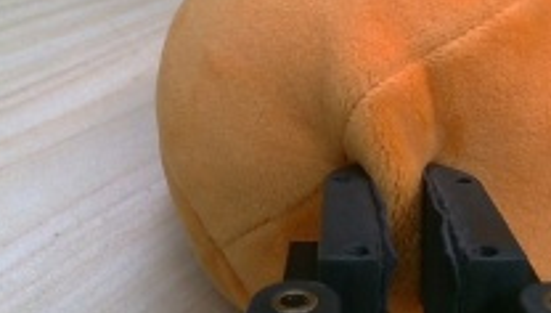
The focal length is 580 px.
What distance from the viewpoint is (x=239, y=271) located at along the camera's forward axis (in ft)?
0.393

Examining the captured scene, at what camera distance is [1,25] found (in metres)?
0.201

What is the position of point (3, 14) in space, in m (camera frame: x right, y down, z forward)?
(-0.088, -0.046, 0.204)

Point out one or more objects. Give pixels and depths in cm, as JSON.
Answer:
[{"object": "orange plush", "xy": [425, 38], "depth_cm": 9.4}]

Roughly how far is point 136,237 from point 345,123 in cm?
8.7

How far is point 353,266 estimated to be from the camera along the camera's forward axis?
2.96 inches

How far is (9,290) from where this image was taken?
5.73 inches

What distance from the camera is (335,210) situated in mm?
87

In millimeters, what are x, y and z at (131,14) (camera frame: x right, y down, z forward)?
(-51, -51, 220)

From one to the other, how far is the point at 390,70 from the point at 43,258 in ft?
0.344

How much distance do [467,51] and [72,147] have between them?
12.4 centimetres

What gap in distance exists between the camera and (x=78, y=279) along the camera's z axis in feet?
0.496

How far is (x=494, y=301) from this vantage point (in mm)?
73

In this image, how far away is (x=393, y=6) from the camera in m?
0.097

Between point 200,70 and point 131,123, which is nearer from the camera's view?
point 200,70

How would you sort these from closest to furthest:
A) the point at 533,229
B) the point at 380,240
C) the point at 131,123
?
the point at 380,240 → the point at 533,229 → the point at 131,123

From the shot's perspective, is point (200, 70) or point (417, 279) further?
point (200, 70)

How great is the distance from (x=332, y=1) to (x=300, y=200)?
0.036m
